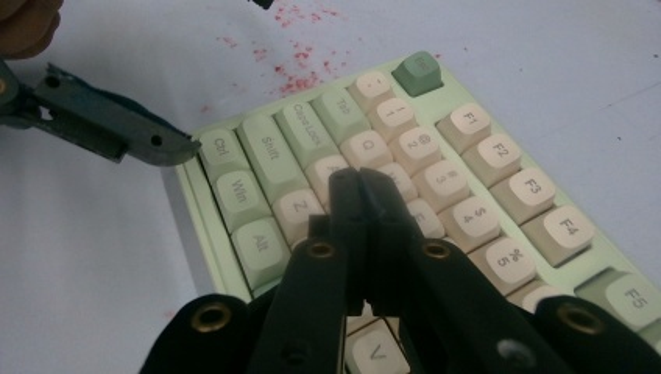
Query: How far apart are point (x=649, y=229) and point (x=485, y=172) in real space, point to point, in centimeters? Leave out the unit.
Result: 10.5
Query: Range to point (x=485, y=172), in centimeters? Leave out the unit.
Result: 13.8
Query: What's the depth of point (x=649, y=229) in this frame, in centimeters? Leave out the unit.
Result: 16.9
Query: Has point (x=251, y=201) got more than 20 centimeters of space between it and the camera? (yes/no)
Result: No.
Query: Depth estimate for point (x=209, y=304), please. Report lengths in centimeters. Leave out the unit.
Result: 6.0
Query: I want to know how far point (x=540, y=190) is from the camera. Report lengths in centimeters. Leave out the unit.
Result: 12.8
